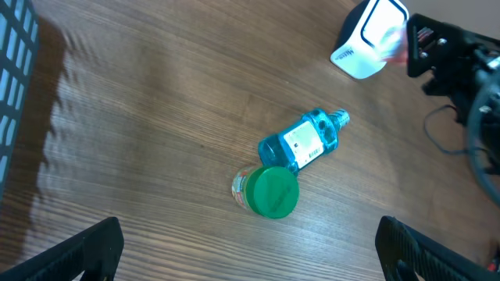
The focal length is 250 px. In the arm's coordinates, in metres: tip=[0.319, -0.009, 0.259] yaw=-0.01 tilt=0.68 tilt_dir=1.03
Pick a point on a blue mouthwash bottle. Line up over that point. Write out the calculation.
Blue mouthwash bottle: pixel (292, 147)
Where the gripper would land: (172, 186)
Offset right in the picture ~ 0.170 m
Offset up in the picture ~ 0.059 m
Picture right, in the arm's axes = (cos(yaw), sin(yaw)) = (cos(-0.01), sin(-0.01)) = (1.000, -0.010)
Picture up, in the arm's axes = (-sin(yaw), cos(yaw)) = (0.010, 1.000)
Move = offset right * picture right + offset up * picture up = 0.170 * (1.000, -0.010) + 0.059 * (0.010, 1.000) = (0.171, 0.057) m
Target = tip + move = (0.319, -0.009) + (0.171, 0.057) = (0.490, 0.048) m
Distance to move = sqrt(0.171**2 + 0.057**2) = 0.180 m
Lined up before the move (within 0.02 m)? 0.180 >= 0.02, so no
